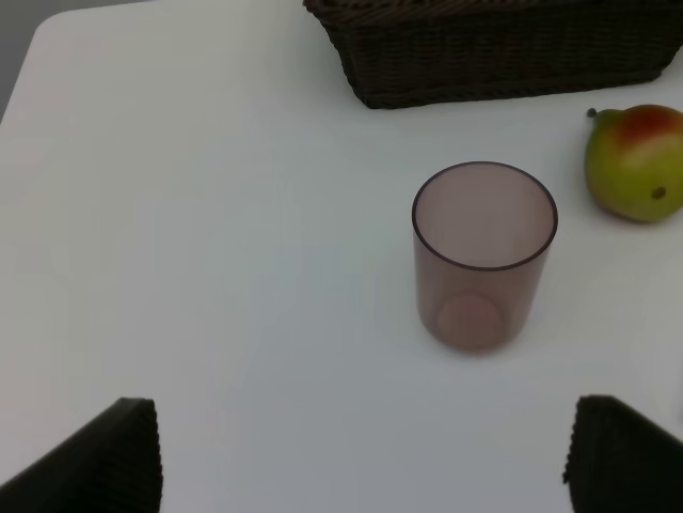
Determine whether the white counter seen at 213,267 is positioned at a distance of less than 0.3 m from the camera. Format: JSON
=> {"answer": false}
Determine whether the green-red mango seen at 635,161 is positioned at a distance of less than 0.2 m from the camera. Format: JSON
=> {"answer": false}
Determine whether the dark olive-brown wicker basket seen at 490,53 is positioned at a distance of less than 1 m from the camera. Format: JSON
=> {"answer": true}
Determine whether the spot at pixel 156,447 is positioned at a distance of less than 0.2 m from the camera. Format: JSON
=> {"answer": true}
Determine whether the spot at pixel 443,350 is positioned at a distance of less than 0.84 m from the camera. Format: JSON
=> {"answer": true}
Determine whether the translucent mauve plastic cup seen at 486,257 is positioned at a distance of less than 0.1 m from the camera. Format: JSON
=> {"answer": false}
